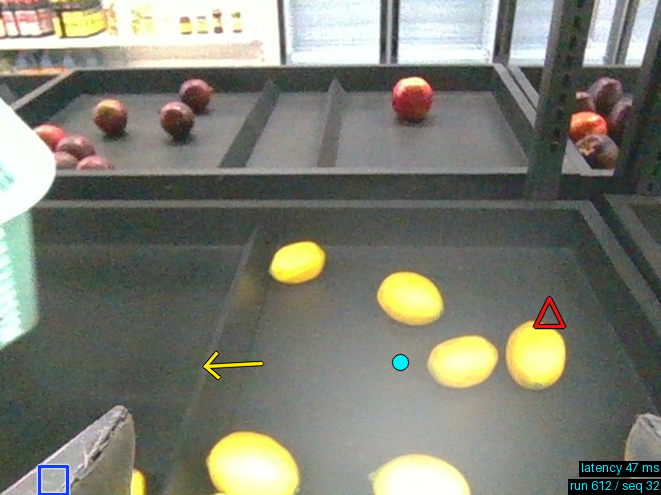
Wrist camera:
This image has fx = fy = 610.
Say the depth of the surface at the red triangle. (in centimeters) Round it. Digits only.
82
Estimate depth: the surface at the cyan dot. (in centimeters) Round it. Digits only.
74
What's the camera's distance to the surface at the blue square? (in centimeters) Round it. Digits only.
8
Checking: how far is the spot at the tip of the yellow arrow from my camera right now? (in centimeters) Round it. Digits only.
61
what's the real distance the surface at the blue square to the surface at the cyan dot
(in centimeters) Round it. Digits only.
68
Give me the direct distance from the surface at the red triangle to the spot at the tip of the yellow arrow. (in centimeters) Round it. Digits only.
47
